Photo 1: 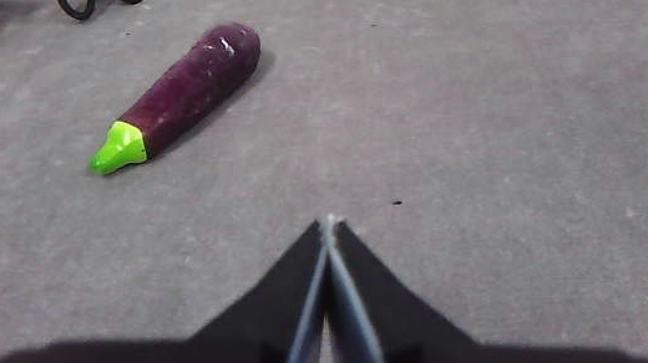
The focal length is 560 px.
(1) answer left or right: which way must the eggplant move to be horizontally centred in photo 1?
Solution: right
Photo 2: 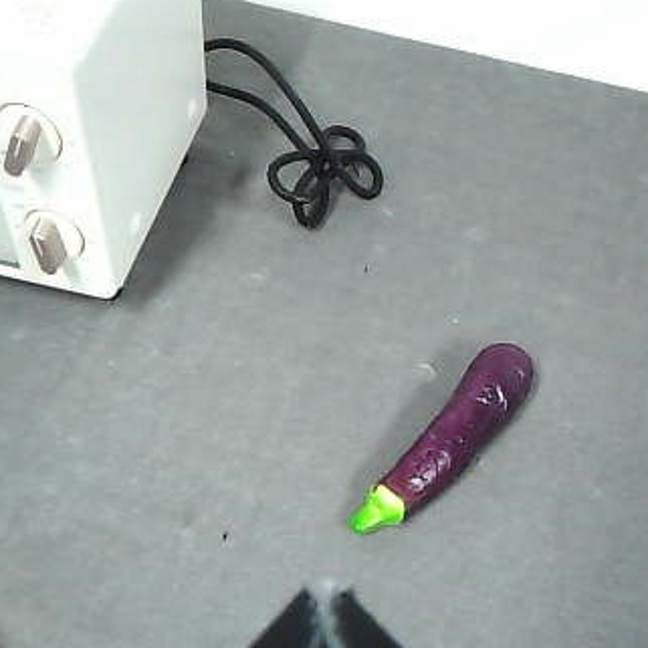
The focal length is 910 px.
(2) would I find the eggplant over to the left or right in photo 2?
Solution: right
